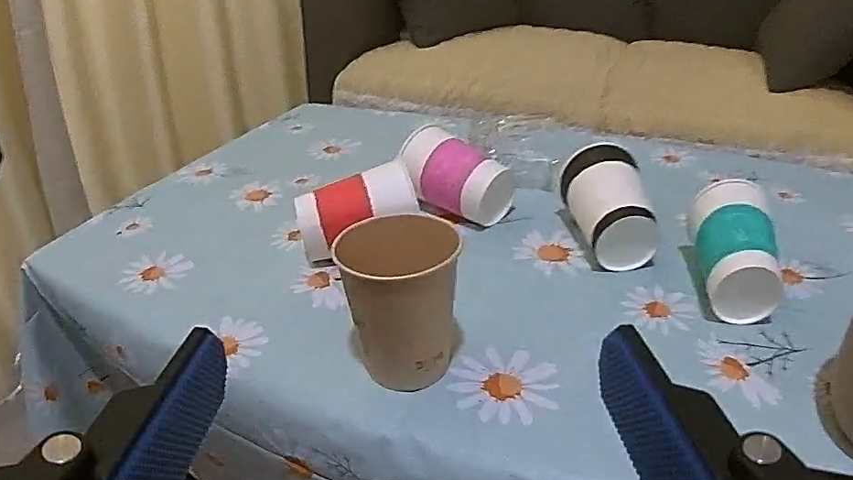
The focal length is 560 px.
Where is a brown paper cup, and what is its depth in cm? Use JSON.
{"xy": [412, 341], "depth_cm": 30.1}
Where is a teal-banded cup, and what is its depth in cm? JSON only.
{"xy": [732, 233], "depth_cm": 34.4}
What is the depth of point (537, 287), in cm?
40.8
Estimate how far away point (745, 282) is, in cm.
32.4
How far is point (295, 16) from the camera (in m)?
1.447
